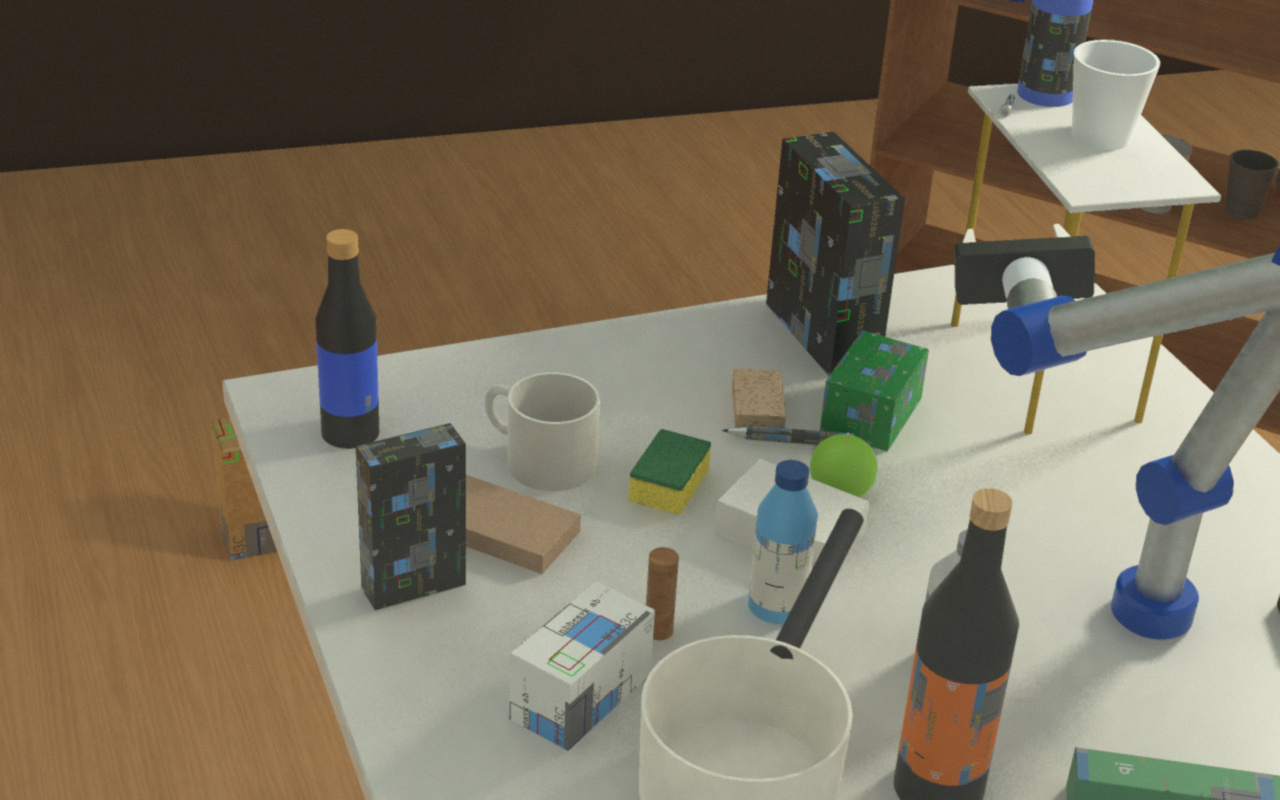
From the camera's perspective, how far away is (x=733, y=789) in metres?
1.501

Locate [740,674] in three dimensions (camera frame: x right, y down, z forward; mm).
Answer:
(85, 233, 1653)

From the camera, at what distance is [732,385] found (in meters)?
2.108

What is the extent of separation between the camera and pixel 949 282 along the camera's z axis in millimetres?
2326

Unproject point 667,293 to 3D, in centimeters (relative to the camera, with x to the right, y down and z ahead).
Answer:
(5.7, -21.9, 400.7)

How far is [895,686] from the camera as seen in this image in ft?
5.681

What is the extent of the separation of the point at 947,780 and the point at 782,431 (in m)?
0.538

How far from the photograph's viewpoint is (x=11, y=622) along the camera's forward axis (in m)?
3.076

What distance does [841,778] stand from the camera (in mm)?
1580

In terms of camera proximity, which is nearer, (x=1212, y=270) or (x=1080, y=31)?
(x=1212, y=270)

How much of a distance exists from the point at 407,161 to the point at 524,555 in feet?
8.931

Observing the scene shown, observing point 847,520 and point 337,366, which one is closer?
point 847,520

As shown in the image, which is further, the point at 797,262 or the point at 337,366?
the point at 797,262

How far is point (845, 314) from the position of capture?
209.9cm

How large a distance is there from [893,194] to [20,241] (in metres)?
2.542

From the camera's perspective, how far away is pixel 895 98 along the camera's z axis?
287.7cm

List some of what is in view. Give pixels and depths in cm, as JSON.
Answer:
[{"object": "mug", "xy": [549, 443], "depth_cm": 191.3}]

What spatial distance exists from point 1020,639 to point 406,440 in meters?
0.591
